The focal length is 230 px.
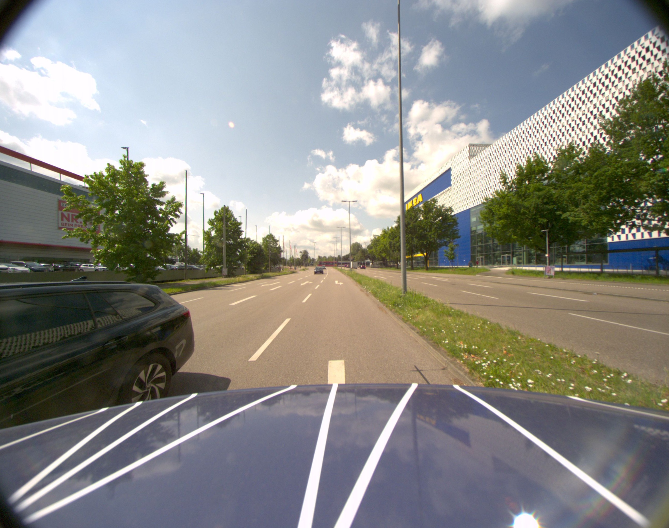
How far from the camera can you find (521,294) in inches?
501

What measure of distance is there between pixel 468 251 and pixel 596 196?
46928 millimetres

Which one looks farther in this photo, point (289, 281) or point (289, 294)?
point (289, 281)

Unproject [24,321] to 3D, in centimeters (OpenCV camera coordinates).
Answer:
(-228, 40, 172)

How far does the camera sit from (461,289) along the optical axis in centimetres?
1518

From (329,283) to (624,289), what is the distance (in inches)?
762

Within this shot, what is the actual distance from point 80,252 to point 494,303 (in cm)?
10106

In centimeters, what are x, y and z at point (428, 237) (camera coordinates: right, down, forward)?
(1836, -572, 4640)

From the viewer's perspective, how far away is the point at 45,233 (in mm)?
60601

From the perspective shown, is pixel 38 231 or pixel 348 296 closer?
pixel 348 296

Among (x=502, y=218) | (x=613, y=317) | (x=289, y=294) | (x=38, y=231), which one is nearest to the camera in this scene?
(x=613, y=317)

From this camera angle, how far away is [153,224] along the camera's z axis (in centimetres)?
1973

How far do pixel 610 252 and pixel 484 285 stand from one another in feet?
64.6

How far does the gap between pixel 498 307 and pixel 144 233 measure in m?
24.4

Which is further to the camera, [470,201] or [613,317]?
[470,201]

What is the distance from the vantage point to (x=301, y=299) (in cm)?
1142

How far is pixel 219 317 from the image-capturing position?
804 centimetres

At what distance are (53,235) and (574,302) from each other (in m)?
100

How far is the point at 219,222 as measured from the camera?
3416 centimetres

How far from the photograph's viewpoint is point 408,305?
7.60 m

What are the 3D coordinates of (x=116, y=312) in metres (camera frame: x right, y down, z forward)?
(-2.26, 0.48, 2.43)

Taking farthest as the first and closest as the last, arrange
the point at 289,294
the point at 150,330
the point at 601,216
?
the point at 601,216
the point at 289,294
the point at 150,330

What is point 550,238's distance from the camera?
89.4 ft
